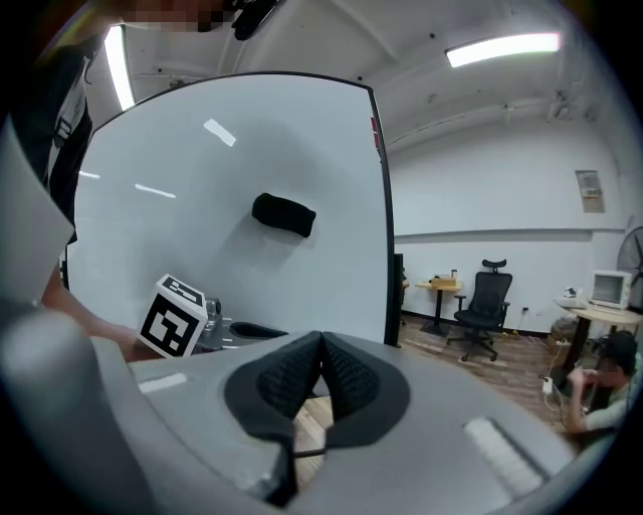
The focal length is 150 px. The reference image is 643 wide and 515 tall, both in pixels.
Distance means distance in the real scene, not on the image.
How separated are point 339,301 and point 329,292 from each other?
0.106 ft

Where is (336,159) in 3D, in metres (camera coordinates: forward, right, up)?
(0.323, 0.031, 0.229)

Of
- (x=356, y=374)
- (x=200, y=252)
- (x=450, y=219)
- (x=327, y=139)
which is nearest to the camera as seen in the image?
(x=356, y=374)

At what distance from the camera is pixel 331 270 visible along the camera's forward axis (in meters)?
0.322

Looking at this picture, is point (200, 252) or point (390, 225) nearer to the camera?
point (200, 252)

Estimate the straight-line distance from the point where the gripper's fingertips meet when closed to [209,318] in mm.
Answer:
143

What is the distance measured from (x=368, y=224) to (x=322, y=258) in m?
0.135

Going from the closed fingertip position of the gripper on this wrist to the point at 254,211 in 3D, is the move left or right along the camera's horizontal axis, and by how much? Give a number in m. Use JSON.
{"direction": "left", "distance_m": 0.118}

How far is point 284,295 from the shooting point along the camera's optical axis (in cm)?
30.0

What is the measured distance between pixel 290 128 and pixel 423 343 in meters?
2.393

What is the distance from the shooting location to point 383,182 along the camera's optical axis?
0.351m

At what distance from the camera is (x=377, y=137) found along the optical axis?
1.143ft

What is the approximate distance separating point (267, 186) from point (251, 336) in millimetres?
278

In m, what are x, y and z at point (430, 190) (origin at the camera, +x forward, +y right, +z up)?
(2.031, 1.733, 1.050)

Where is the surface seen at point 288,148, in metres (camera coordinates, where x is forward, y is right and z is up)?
(0.299, -0.078, 0.245)

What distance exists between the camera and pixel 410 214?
2343 mm

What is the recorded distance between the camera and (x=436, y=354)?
4.324 ft

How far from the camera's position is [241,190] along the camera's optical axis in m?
0.279

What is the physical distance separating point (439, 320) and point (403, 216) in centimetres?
183.7

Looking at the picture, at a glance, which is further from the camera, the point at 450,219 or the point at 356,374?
the point at 450,219

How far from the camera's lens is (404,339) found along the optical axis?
1.789m

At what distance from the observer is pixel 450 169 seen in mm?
1727

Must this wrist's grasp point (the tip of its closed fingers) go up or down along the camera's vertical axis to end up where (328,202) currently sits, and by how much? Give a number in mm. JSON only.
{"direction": "up", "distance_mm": 169}

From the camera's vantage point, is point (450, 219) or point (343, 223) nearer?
point (343, 223)

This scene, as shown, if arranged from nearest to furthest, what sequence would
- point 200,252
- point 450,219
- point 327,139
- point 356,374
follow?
point 356,374 → point 200,252 → point 327,139 → point 450,219

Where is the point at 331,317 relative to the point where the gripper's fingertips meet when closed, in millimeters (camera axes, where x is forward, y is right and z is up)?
(217, 25, -84)

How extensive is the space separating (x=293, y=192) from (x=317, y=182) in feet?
0.193
